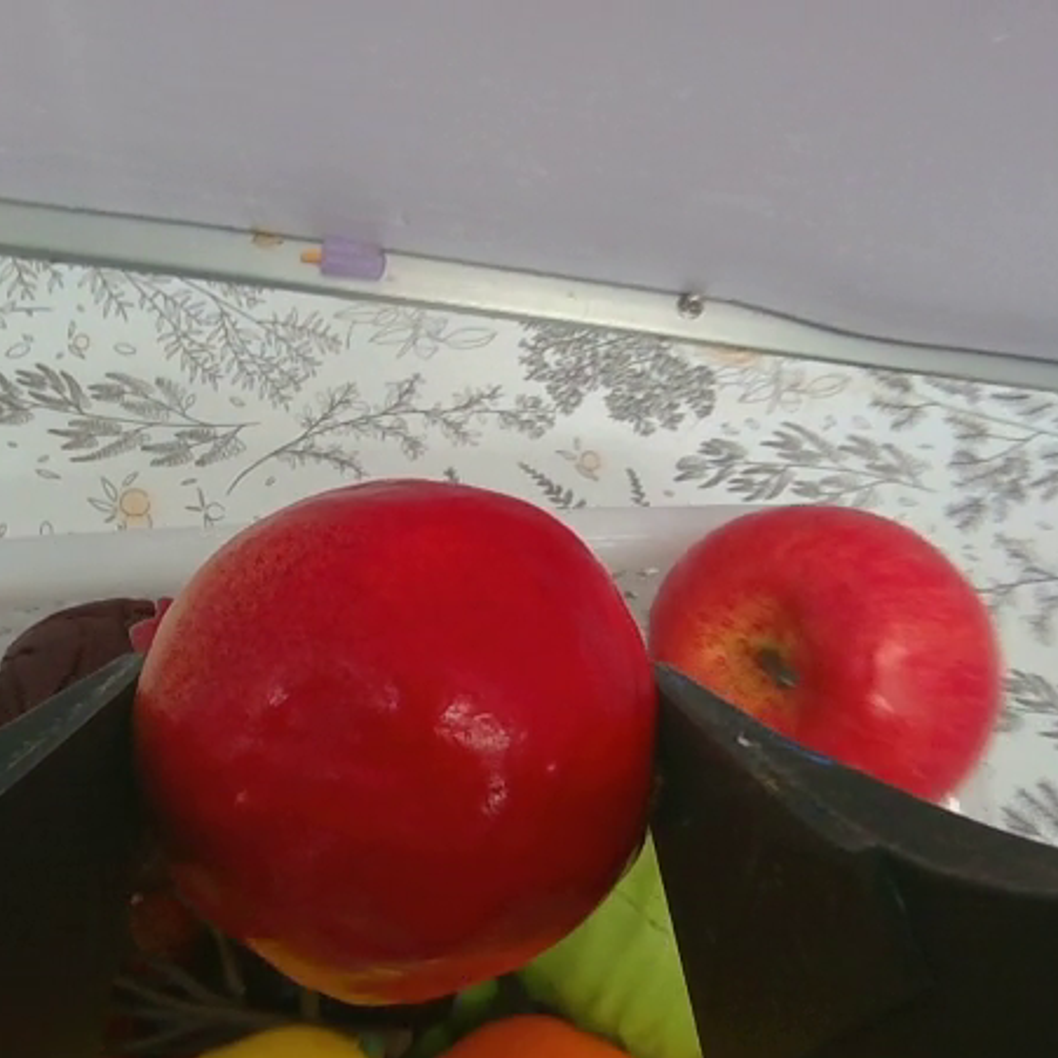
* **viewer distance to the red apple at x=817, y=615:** 0.194 meters
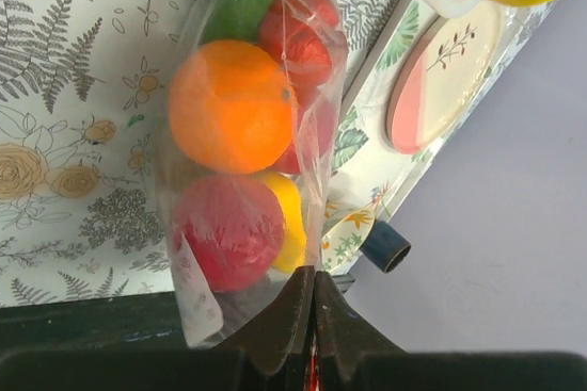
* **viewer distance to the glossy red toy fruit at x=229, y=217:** 0.212 meters
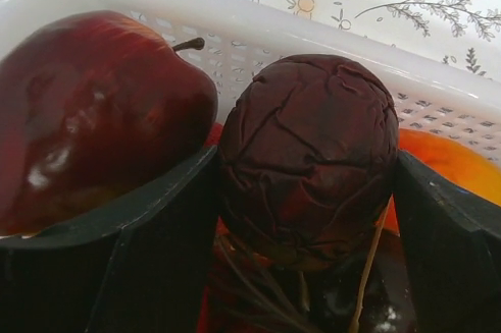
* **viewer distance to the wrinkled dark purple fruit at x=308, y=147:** 0.118 meters
